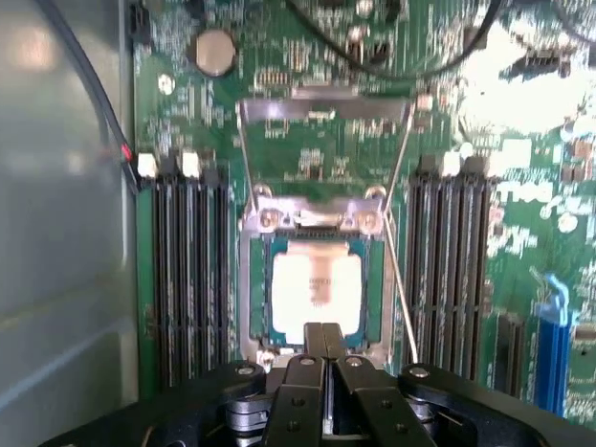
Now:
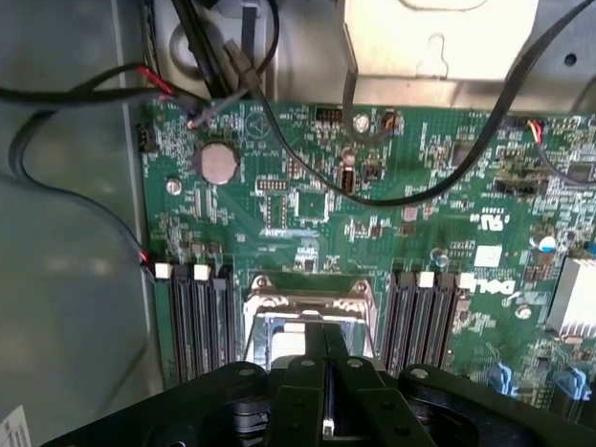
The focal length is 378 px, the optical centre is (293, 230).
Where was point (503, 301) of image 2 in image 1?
[542, 211]
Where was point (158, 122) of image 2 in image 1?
[154, 16]
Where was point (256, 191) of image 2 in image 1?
[255, 87]
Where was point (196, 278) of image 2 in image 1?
[185, 173]
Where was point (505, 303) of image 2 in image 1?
[544, 214]
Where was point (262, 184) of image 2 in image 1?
[262, 77]
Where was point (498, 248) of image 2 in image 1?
[527, 142]
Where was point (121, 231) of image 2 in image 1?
[101, 108]
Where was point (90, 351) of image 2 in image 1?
[45, 209]
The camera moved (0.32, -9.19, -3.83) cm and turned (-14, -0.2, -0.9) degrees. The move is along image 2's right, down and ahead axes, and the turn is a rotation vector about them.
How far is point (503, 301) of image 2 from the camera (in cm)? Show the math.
Same point in image 1: (542, 211)
Lens distortion: small
With the camera's turn undone = (542, 211) rotated by (14, 0.2, 0.9) degrees = (556, 119)
Shift in y = 119 - 301 = -182 px
Pixels from centre = 119 - 230 = -111 px
Depth = (focal length * move down - pixels from centre * move ahead) / shift = (378 * (-9.19) - (-111) * (-3.83)) / (-182) = (-3473.82 - 425.13) / (-182) = -3898.95 / (-182) = 21.4 cm
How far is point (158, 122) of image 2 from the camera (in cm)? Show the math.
Same point in image 1: (154, 16)
Lens distortion: small
With the camera's turn undone = (154, 16) rotated by (14, 0.2, 0.9) degrees = (133, -131)
Shift in y = -131 - 122 = -253 px
Pixels from centre = -131 - 230 = -361 px
Depth = (focal length * move down - pixels from centre * move ahead) / shift = (378 * (-9.19) - (-361) * (-3.83)) / (-253) = (-3473.82 - 1382.63) / (-253) = -4856.45 / (-253) = 19.2 cm
